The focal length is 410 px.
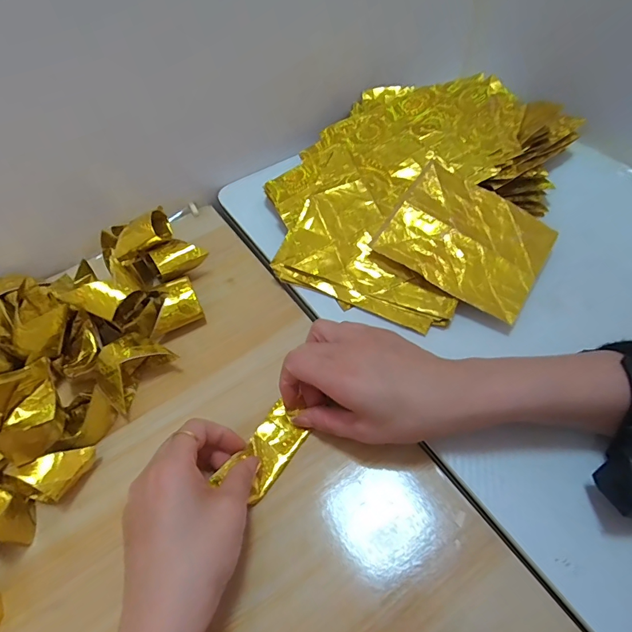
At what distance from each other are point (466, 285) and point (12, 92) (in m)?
0.52

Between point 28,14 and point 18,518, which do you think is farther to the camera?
point 28,14

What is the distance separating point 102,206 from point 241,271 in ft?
0.70

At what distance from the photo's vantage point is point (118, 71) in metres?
0.49

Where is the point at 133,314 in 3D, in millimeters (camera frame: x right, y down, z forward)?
(-158, -1, 357)

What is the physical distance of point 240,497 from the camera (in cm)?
24.8

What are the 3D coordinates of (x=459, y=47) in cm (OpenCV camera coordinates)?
(19.6, -36.7, 56.5)

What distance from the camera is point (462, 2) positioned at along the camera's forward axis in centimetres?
52.8

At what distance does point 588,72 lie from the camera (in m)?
0.40

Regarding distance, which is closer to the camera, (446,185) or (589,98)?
(446,185)

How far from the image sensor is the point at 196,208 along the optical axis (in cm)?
46.5

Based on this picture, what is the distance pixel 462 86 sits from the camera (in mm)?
473

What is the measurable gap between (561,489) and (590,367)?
0.262ft

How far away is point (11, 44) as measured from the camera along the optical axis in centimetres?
44.3

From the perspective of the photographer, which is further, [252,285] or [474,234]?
[252,285]

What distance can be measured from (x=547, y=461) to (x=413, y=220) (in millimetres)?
212

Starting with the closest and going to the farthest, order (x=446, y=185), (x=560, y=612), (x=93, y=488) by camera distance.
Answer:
(x=560, y=612)
(x=93, y=488)
(x=446, y=185)

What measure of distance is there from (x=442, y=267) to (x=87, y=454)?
306mm

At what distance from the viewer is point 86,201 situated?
0.49 meters

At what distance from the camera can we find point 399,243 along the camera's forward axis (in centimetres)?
35.6

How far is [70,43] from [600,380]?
604 mm

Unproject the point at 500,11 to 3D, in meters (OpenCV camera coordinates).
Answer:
(0.216, -0.357, 0.484)

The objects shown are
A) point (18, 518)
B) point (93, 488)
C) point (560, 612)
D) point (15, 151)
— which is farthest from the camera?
point (15, 151)
